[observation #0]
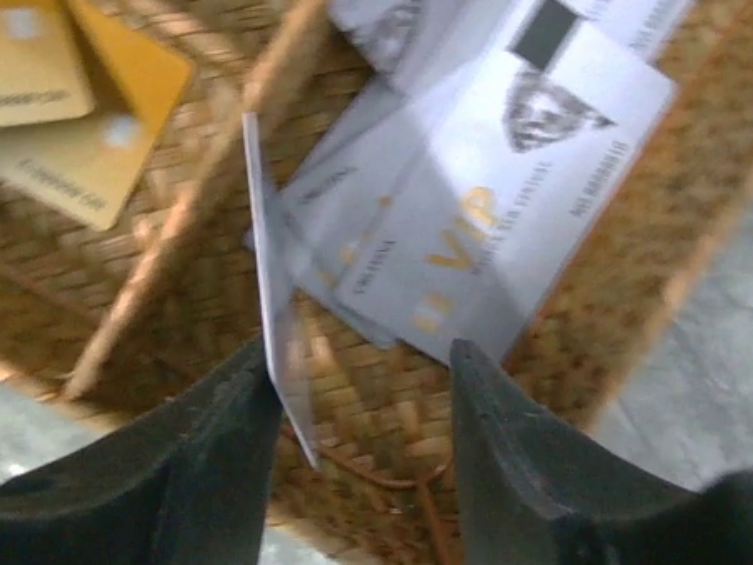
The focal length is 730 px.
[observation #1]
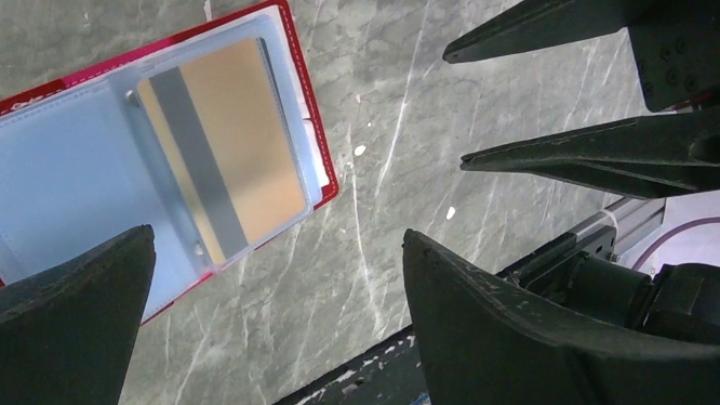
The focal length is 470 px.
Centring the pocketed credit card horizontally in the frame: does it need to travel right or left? right
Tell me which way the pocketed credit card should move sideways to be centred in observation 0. left
